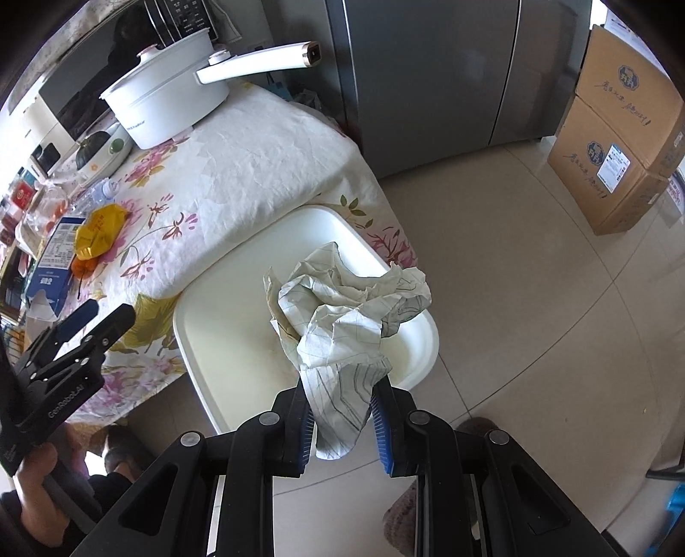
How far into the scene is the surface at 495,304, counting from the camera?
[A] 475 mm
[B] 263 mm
A
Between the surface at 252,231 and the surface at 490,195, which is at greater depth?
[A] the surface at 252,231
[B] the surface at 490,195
B
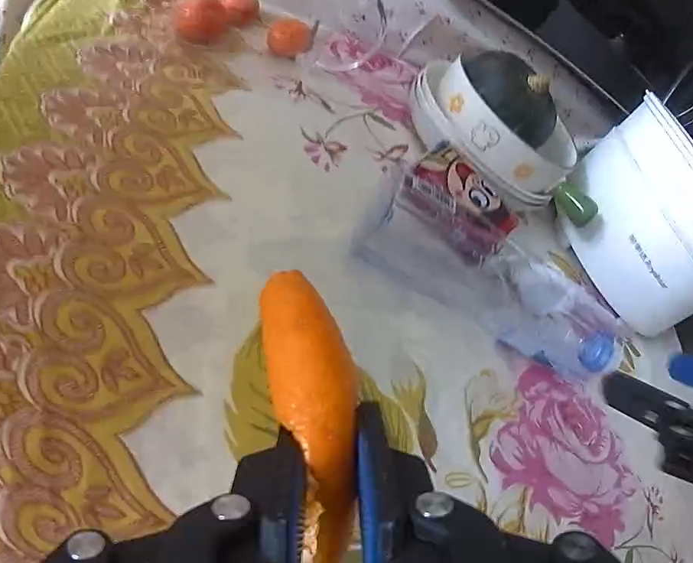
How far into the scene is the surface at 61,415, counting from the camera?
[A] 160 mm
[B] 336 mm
A
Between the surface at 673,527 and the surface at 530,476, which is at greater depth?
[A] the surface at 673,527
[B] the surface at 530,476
A
